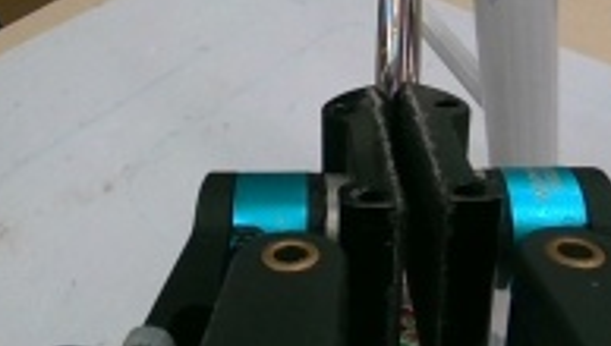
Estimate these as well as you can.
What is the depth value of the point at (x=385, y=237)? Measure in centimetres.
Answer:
8.3 centimetres
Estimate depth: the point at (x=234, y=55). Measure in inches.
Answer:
15.6 inches
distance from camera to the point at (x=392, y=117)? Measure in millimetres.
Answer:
124 millimetres
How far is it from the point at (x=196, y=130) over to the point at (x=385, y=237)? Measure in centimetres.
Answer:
28.1 centimetres
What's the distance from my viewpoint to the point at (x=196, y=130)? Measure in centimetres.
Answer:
35.4 centimetres
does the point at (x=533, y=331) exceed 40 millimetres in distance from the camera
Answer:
yes
